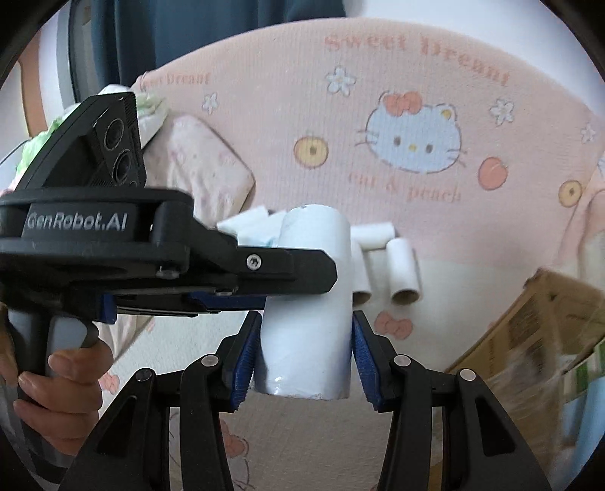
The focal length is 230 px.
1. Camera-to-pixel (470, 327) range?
Approximately 22.7 centimetres.
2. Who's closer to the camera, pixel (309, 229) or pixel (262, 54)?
Pixel (309, 229).
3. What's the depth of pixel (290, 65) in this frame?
Roughly 32.3 centimetres from the viewpoint.
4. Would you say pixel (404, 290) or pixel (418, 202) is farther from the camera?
Pixel (418, 202) is further away.
